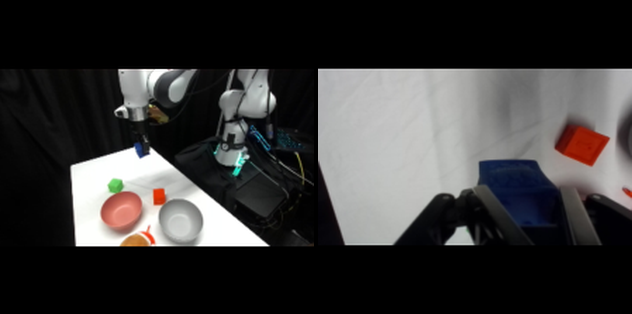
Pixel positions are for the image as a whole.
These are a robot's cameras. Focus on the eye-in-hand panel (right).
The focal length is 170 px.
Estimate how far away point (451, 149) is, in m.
0.378
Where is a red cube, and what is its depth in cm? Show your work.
Location: (582, 143)
Edges: (574, 158), (588, 129)
Size in the image = √((588 − 574)² + (158 − 129)²) = 32 px
Real size ≈ 5.3 cm
Distance from the camera = focal length × real size / size in the image = 170 × 5.3 / 32 = 28.2 cm
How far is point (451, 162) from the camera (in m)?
0.384
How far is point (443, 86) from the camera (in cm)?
34.9
